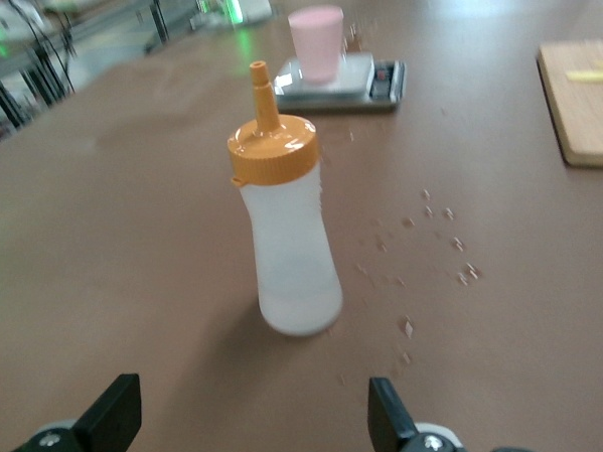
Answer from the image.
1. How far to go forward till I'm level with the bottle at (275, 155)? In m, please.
Estimated 0.060 m.
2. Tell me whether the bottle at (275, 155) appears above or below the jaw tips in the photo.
In the photo, the bottle at (275, 155) is above the jaw tips.
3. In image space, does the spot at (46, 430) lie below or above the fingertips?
The spot at (46, 430) appears below the fingertips in the frame.
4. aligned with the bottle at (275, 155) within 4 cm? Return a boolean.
False
